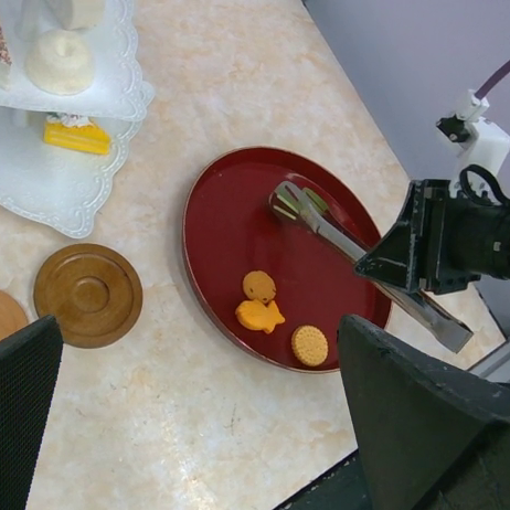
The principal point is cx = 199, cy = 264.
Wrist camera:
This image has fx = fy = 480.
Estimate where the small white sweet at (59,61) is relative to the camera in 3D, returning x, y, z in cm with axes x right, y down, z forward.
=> (-11.8, -17.1, 40.0)
